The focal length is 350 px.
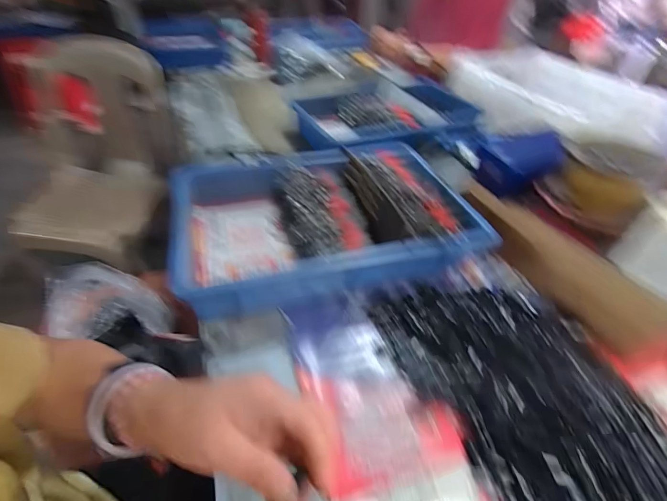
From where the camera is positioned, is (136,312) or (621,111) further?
(621,111)

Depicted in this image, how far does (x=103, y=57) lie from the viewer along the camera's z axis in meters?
1.099

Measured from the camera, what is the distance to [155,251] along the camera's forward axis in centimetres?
141.5

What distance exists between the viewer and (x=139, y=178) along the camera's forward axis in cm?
118.5

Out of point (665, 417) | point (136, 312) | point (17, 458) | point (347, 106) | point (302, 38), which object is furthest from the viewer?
point (302, 38)

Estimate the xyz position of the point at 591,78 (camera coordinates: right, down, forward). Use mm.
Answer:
(769, -512, 1033)

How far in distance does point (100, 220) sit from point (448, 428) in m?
1.045

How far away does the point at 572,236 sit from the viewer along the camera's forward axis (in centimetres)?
45.3

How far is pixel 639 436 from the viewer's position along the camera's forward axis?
33.7cm

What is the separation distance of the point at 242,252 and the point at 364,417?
1.025 ft

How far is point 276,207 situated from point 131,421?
1.478 feet

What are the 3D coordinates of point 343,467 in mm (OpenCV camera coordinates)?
(10, 209, 333)

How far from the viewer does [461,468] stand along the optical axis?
1.105 ft

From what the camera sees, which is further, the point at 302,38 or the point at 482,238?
the point at 302,38

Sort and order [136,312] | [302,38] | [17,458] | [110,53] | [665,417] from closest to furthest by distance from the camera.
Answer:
[17,458]
[665,417]
[136,312]
[110,53]
[302,38]

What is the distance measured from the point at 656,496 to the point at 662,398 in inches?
5.57

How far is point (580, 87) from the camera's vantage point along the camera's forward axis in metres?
1.035

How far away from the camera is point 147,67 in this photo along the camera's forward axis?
3.460 feet

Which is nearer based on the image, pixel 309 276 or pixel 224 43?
pixel 309 276

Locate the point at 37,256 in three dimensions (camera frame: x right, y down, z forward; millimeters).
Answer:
(-855, 17, 1002)

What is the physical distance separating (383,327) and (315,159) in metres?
0.345

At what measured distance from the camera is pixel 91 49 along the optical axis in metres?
1.095

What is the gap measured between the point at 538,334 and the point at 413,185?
0.907 ft
